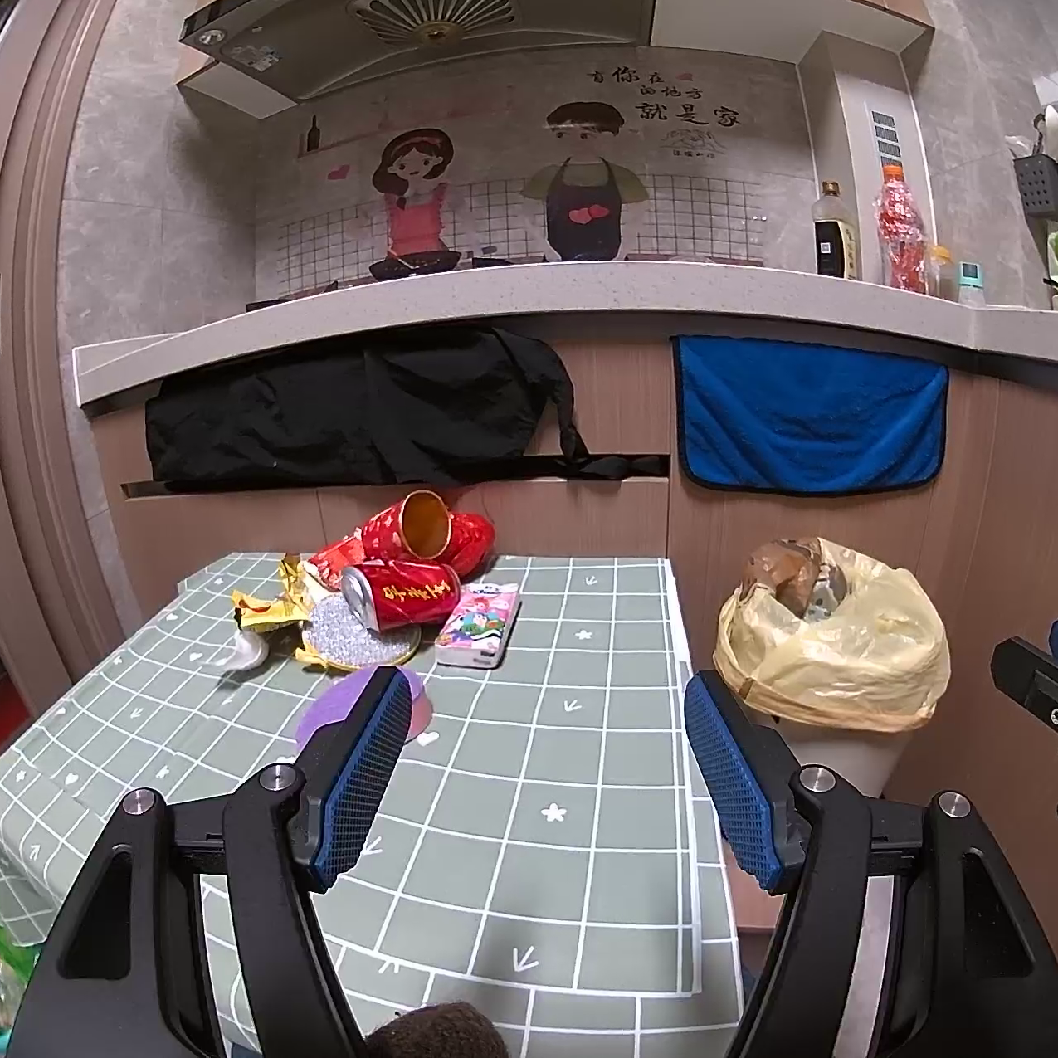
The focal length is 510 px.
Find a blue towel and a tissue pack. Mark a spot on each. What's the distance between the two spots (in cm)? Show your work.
Blue towel: at (810, 411), depth ≈ 50.2 cm
Tissue pack: at (480, 625), depth ≈ 42.8 cm
Offset across the image ≈ 41.1 cm
Depth offset = 50.2 − 42.8 = 7.4 cm
Distance = √(offset across the image² + depth offset²) = √(41.1² + 7.4²) = 41.8 cm
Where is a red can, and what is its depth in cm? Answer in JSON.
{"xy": [403, 594], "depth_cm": 41.7}
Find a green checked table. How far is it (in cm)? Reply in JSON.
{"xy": [544, 768], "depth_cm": 30.6}
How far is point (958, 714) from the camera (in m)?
0.485
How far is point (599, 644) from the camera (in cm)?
43.6
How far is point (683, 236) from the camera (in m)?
0.930
